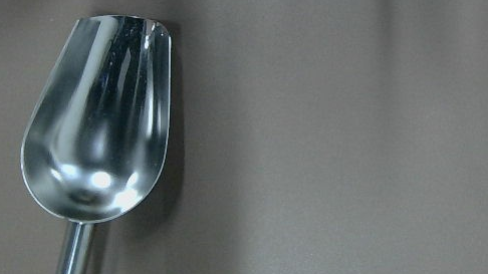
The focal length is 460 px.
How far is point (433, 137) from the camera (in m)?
0.293
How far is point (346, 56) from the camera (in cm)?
29.6
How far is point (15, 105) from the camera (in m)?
0.310
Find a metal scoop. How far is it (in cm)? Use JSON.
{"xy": [99, 125], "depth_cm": 26.9}
